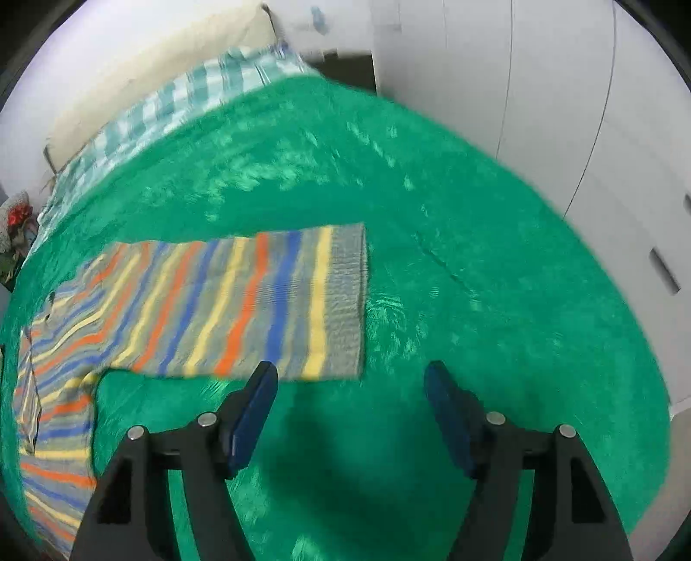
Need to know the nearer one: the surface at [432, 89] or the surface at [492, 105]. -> It looks like the surface at [492, 105] is nearer.
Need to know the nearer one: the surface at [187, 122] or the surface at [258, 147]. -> It looks like the surface at [258, 147] is nearer.
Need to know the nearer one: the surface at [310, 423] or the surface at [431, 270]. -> It looks like the surface at [310, 423] is nearer.
